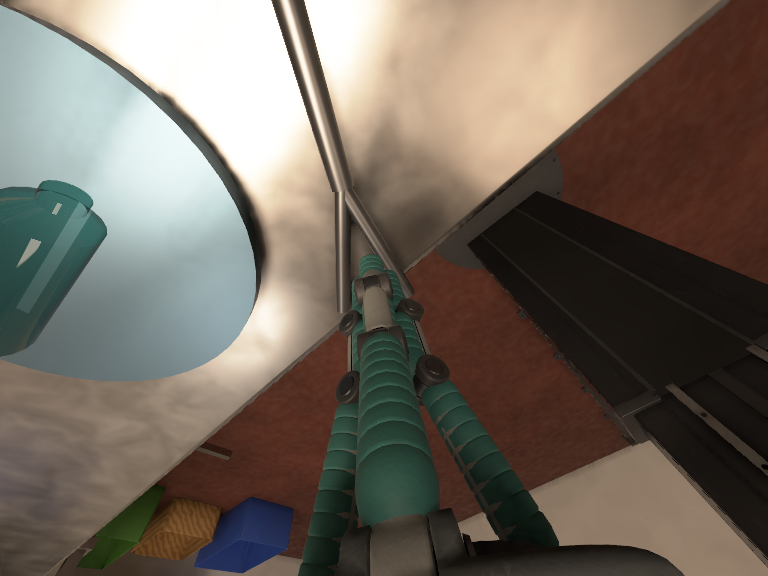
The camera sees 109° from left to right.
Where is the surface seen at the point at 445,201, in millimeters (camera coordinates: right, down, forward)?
(47, -66, 210)

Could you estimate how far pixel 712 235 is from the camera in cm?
129.8

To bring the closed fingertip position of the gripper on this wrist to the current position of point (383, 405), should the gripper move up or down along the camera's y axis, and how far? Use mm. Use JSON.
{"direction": "down", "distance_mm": 29}

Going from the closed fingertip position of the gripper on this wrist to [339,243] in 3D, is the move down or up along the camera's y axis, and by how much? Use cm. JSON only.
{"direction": "up", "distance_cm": 3.1}

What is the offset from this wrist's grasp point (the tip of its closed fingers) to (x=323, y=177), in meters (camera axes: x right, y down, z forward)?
(-0.036, -0.075, 0.017)

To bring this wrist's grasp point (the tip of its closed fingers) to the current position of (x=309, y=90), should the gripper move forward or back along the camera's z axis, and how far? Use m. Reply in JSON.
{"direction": "back", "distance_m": 0.023}

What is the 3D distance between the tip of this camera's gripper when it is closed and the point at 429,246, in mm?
76

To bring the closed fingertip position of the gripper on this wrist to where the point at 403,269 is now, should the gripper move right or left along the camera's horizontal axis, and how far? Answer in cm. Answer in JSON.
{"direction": "right", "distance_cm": 2.3}

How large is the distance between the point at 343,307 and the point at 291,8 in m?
0.185

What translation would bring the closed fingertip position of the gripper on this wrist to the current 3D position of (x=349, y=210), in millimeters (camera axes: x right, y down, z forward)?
(-19, -52, 19)

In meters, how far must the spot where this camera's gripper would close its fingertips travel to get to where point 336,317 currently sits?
0.095

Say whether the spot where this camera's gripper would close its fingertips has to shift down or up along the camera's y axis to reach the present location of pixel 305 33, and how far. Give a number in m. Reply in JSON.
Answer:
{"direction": "up", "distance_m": 0.128}

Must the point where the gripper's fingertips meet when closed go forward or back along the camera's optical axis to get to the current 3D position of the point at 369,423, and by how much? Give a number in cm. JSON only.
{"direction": "back", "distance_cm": 11.6}

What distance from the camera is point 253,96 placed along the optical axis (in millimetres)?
165

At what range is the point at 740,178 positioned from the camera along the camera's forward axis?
3.802ft

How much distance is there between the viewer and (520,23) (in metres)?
0.160

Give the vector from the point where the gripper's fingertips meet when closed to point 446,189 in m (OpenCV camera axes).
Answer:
(0.052, -0.071, 0.030)

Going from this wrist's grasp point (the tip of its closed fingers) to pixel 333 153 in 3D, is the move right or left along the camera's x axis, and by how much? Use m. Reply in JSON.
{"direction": "left", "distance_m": 0.026}
